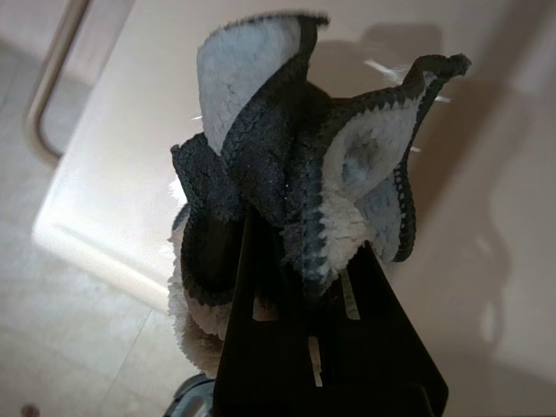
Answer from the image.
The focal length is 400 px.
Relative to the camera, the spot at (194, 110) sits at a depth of 27.3cm.
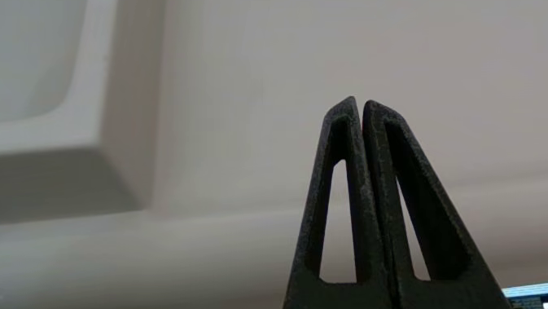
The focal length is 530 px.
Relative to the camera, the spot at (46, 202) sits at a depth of 22.9cm.
